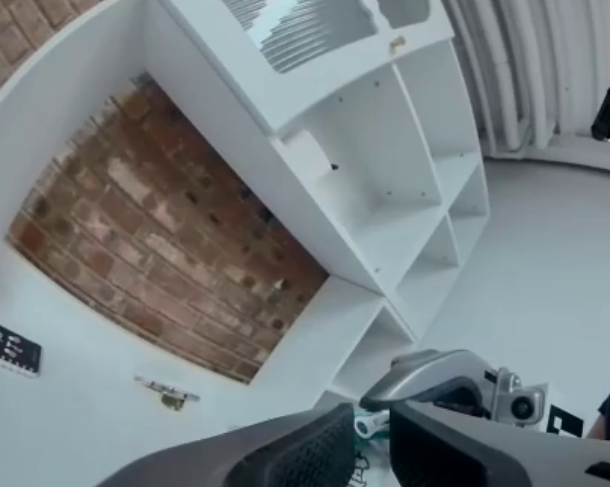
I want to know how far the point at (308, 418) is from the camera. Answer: Roughly 7.4 cm
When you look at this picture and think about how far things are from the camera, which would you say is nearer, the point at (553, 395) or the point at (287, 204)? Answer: The point at (553, 395)
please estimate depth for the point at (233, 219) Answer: Roughly 62.0 cm
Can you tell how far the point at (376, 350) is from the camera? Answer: Roughly 68.6 cm
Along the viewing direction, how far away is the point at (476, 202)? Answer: Roughly 78.5 cm
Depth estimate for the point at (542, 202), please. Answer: Roughly 82.9 cm
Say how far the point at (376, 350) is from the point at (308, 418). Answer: Roughly 71.8 cm
